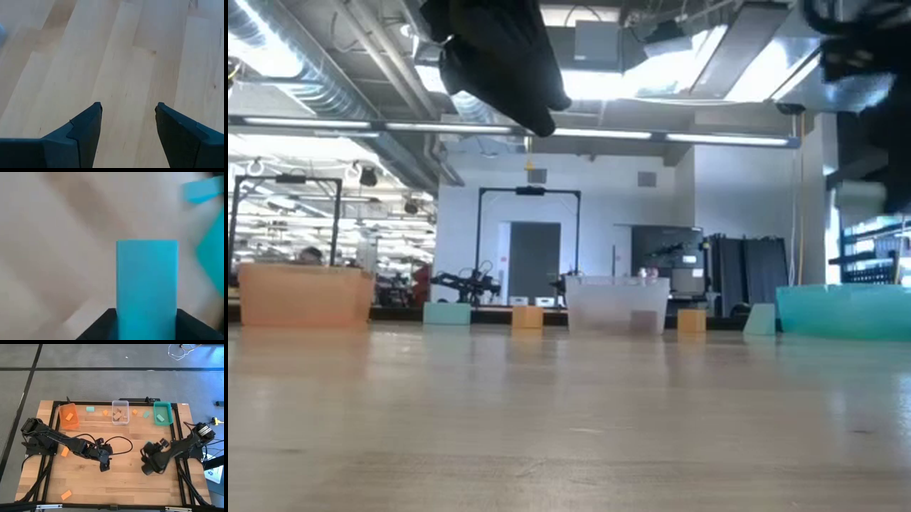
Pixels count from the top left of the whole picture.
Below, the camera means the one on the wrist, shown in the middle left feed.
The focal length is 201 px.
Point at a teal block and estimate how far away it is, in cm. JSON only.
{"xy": [145, 298], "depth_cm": 9.4}
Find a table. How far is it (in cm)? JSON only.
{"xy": [5, 264], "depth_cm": 18.1}
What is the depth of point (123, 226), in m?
0.25
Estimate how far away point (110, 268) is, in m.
0.23
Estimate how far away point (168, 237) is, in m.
0.29
